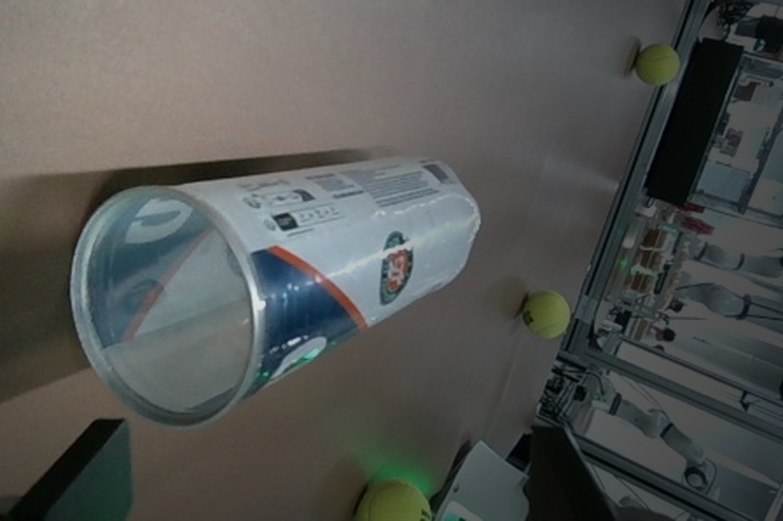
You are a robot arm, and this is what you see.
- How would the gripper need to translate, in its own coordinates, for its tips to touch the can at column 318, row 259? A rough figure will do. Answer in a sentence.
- The fingertips need to go 0 in to the left, 1 in up and 3 in forward.
